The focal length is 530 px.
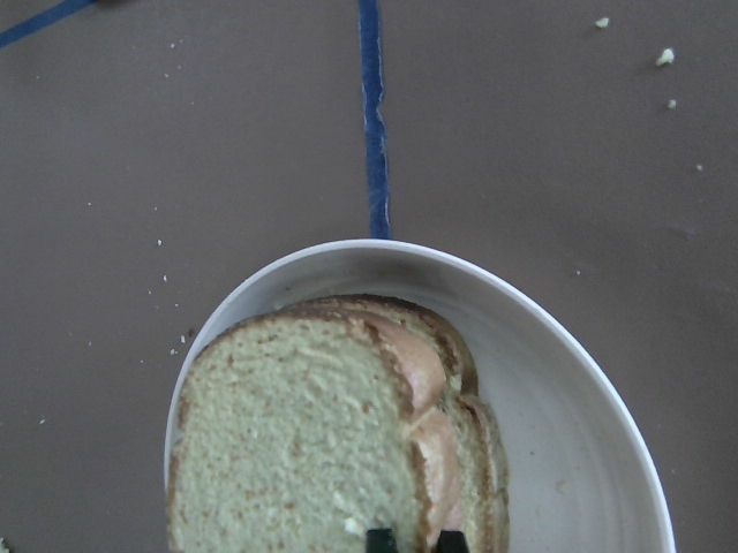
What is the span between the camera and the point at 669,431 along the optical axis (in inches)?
6.78

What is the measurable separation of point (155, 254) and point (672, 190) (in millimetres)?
238

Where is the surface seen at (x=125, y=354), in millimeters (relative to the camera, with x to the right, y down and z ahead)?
(-135, 44, 293)

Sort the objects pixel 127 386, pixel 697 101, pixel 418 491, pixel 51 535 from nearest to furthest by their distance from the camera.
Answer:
pixel 418 491 → pixel 697 101 → pixel 127 386 → pixel 51 535

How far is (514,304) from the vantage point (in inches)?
7.66

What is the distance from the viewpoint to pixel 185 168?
0.271 meters

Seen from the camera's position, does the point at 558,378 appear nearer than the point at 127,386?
Yes

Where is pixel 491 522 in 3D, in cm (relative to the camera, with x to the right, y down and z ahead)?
(4.1, 8.4, 18.0)

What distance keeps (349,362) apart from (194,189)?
0.151 metres

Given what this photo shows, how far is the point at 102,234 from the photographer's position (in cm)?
30.1

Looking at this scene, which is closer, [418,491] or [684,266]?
[418,491]

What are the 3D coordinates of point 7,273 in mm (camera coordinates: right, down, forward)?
(-236, -1, 345)

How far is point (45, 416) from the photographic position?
0.327 metres

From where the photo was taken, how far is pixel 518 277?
0.194m

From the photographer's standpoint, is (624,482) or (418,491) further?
(624,482)

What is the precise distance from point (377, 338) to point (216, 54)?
0.180m

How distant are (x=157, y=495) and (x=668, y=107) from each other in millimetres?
292

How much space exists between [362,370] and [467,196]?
83mm

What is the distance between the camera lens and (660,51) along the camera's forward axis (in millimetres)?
173

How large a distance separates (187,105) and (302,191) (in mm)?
86

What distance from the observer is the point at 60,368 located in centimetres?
32.0

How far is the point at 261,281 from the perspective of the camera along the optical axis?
0.723 feet

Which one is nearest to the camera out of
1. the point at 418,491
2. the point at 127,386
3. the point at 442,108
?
the point at 418,491
